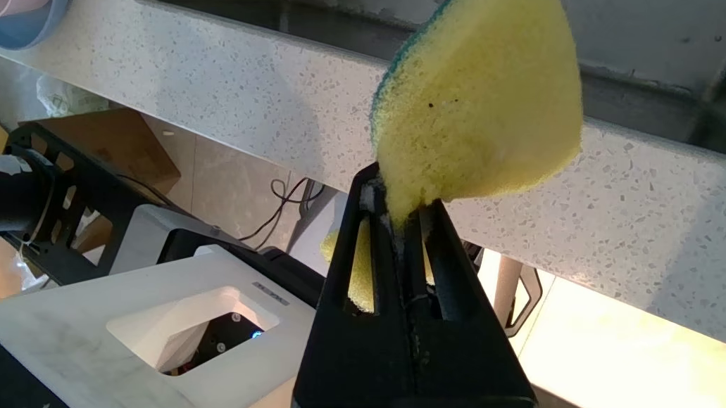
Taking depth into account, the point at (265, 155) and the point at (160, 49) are 5 inches apart.
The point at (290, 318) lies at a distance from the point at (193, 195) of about 54 inches.
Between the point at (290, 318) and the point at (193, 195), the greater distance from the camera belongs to the point at (193, 195).
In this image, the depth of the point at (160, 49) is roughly 15 inches.
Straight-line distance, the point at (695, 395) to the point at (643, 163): 45 inches.
